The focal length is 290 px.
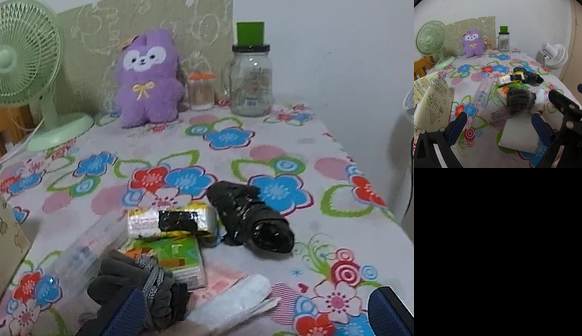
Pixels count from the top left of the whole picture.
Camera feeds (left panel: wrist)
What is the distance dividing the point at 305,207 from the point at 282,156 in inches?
4.78

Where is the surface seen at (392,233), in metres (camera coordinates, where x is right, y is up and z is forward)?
(0.185, -0.062, 0.244)

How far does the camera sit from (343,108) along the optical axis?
68.0cm

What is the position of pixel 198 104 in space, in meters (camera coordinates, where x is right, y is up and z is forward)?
(-0.020, 0.135, 0.615)

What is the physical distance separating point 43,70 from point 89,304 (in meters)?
0.440

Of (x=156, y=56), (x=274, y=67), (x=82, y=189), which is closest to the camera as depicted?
(x=82, y=189)

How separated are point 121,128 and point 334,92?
19.87 inches

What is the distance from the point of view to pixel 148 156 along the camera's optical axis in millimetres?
444

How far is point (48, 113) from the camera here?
1.890 feet

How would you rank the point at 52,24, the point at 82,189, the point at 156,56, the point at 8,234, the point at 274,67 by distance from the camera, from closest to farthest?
the point at 8,234
the point at 82,189
the point at 52,24
the point at 156,56
the point at 274,67

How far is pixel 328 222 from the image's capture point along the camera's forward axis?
27.1 centimetres

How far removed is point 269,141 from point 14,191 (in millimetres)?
434

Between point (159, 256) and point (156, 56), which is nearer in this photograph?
point (159, 256)

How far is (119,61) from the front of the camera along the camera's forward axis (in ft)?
1.912

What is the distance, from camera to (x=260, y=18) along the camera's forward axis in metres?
0.591

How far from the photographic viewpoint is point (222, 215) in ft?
0.898

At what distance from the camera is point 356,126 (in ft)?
2.292

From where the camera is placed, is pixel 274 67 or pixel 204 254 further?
pixel 274 67

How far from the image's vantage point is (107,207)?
0.334 metres

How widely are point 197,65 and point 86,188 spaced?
40.4 cm

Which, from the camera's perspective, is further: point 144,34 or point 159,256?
point 144,34

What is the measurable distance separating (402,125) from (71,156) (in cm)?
81.9

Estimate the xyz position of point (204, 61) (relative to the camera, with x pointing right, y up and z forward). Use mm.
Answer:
(-13, 247, 649)
